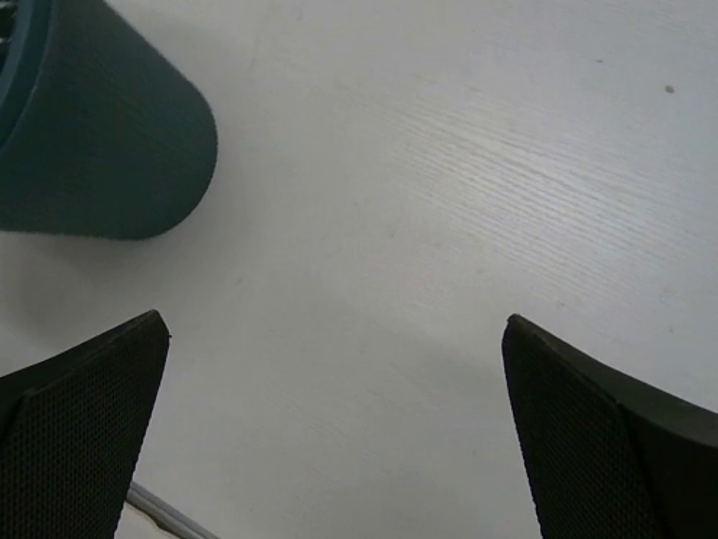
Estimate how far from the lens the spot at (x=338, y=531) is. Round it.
18 inches
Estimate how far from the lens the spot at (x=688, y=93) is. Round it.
16 inches
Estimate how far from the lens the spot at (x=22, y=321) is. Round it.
21 inches
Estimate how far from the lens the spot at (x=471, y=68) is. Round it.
18 inches
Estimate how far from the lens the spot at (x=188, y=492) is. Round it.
19 inches
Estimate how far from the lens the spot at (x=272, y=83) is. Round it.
20 inches
